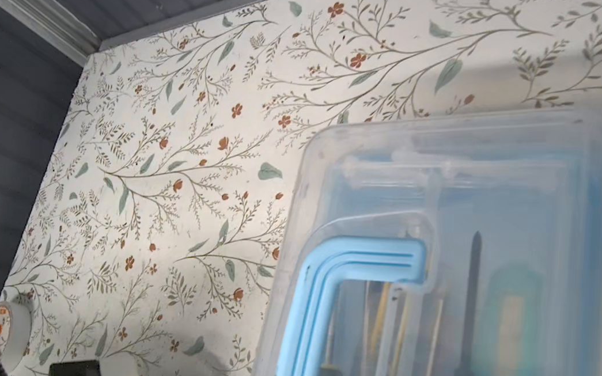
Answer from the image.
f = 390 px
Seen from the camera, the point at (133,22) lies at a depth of 686 mm.
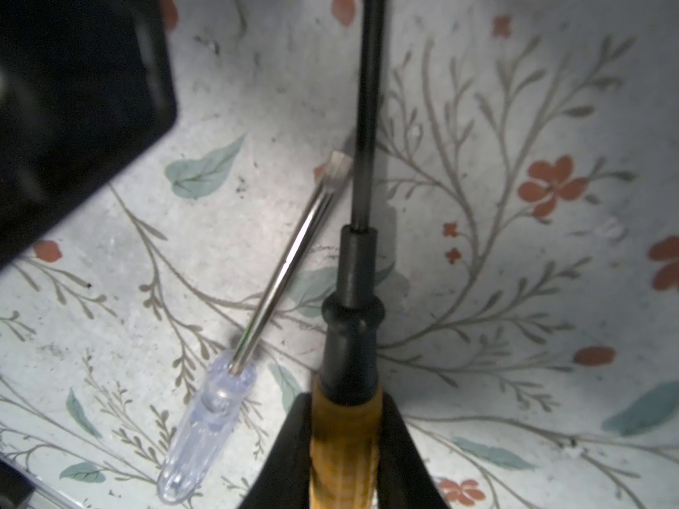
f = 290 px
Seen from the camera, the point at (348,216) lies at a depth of 74 mm.
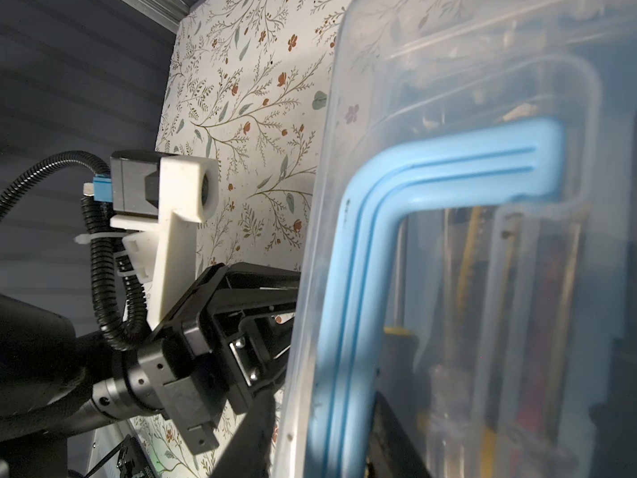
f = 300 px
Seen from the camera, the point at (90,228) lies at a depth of 164 mm.
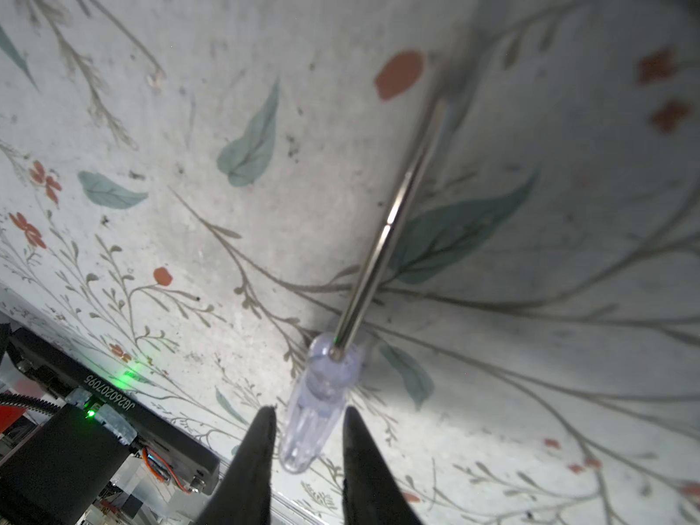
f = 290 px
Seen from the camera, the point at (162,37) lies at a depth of 56 mm.
